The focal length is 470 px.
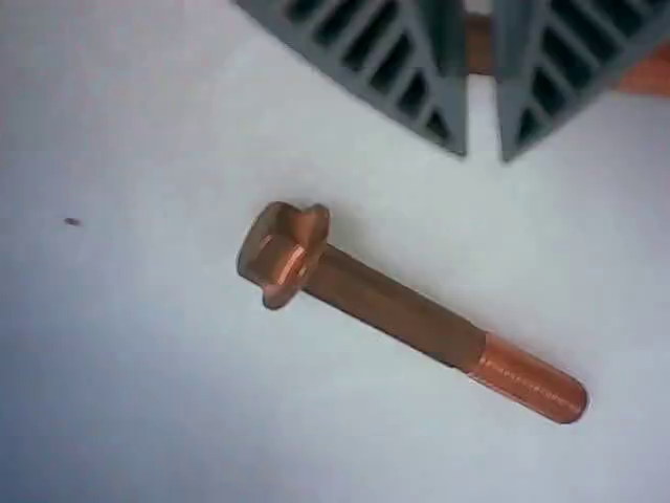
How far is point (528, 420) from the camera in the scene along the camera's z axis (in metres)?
0.158

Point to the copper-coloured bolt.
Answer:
(408, 314)

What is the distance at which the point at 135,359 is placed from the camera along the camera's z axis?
0.166 m
